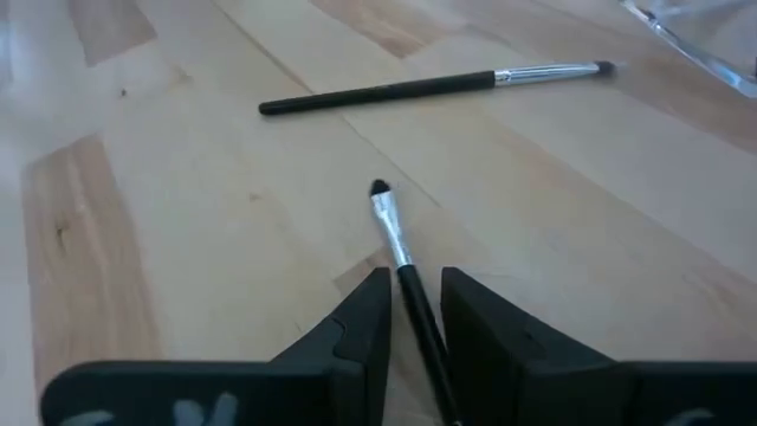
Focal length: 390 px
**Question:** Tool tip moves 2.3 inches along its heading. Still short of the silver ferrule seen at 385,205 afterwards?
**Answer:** nope

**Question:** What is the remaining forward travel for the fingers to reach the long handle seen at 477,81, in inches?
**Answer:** 2.8

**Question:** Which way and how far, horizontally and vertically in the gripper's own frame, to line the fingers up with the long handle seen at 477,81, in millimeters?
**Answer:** 29 right, 51 up

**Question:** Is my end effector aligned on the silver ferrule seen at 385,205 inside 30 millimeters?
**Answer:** yep

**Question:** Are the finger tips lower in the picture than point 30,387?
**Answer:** nope

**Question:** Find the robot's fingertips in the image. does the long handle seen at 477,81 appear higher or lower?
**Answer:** higher

